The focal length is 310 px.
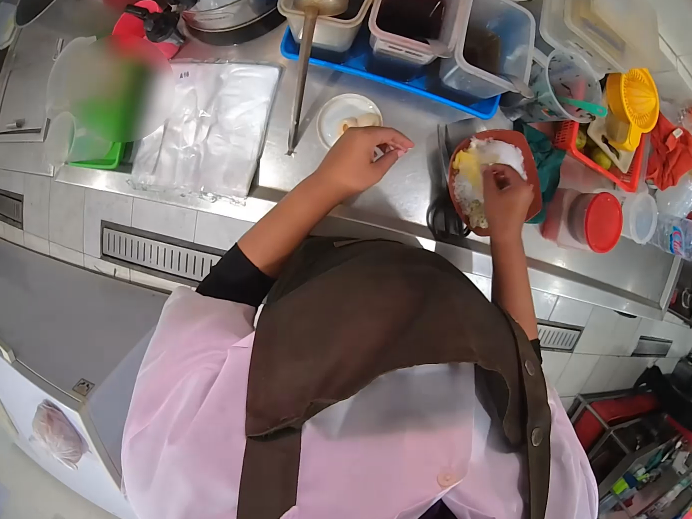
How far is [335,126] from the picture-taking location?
45.9 centimetres

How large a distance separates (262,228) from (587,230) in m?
0.50

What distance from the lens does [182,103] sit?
42.8cm

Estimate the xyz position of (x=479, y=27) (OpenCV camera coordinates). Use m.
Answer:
(0.222, -0.415, 0.393)

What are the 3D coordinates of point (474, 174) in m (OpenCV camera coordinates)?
(0.191, -0.130, 0.426)

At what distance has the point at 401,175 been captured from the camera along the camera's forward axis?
1.637 feet

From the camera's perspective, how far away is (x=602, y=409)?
5.030 feet

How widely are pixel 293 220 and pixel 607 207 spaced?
0.52 metres

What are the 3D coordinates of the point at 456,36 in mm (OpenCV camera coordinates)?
(122, -266, 277)

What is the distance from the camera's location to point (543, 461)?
0.501 ft

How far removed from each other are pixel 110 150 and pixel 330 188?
468 mm

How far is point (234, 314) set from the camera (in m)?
0.28

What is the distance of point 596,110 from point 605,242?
0.775 feet

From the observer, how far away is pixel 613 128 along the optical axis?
0.38 metres

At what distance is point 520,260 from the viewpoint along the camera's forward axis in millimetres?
365

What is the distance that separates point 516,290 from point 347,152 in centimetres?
27.5

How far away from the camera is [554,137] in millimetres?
473
